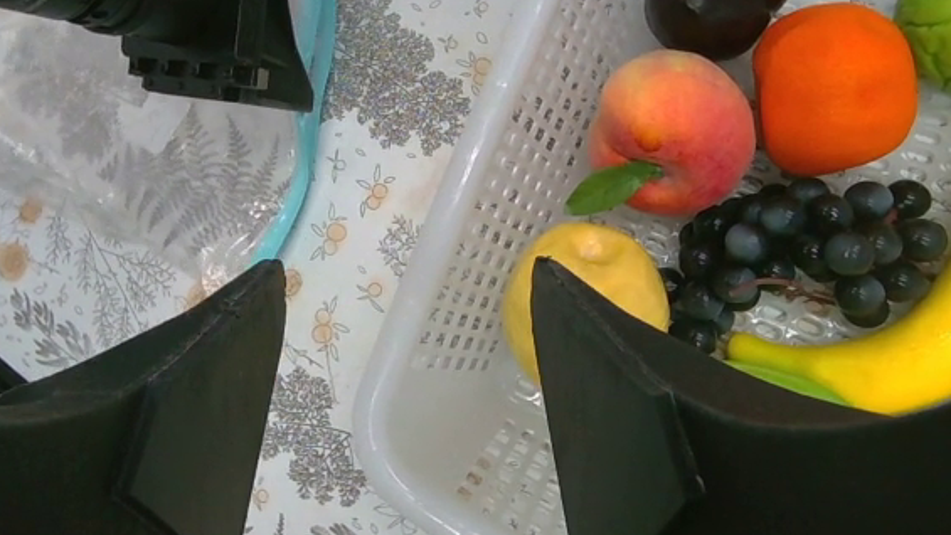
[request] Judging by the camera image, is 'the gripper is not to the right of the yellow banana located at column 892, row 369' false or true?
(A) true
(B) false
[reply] A
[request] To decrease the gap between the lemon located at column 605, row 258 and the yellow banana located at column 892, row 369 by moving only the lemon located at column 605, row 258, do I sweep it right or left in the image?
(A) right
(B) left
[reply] A
